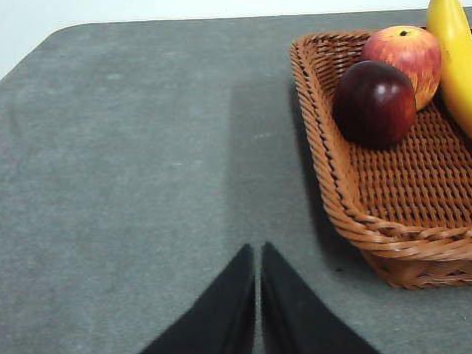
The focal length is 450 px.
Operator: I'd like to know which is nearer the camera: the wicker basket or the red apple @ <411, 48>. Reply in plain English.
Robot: Should be the wicker basket.
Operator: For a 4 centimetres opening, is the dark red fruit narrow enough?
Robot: No
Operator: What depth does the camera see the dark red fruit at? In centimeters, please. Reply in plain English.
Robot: The dark red fruit sits about 33.0 centimetres away.
